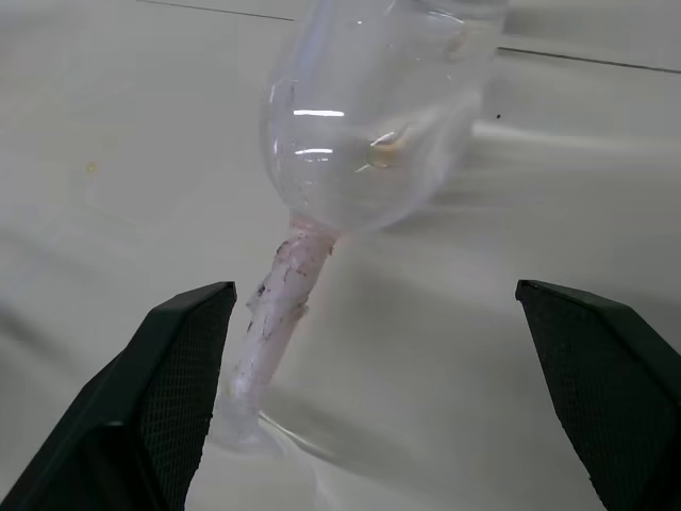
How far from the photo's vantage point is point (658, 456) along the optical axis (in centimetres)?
6.0

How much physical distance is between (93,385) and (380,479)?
0.319 ft

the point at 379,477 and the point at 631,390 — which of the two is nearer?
the point at 631,390

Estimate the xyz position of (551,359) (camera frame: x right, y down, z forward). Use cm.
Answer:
(4.6, 2.1, 8.7)

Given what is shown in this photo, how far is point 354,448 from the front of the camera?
0.436 ft

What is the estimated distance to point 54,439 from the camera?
5.7 centimetres

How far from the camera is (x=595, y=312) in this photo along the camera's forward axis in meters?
0.07

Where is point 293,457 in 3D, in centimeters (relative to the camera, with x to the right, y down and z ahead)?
(-1.2, 6.6, 13.6)

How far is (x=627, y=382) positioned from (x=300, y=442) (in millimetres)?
100

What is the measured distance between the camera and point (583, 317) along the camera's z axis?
0.249 feet

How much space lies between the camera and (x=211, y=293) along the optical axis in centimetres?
8.8

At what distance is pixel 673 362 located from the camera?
0.06 m

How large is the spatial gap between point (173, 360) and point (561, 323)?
7.3cm

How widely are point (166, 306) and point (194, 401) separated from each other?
1.8cm

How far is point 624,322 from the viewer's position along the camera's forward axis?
7.1 centimetres

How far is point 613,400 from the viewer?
68 mm

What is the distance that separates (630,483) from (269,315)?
0.275ft

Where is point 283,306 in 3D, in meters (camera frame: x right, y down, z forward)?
(-0.013, 0.014, 0.116)

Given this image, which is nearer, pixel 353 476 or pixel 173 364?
pixel 173 364

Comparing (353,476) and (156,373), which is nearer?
(156,373)
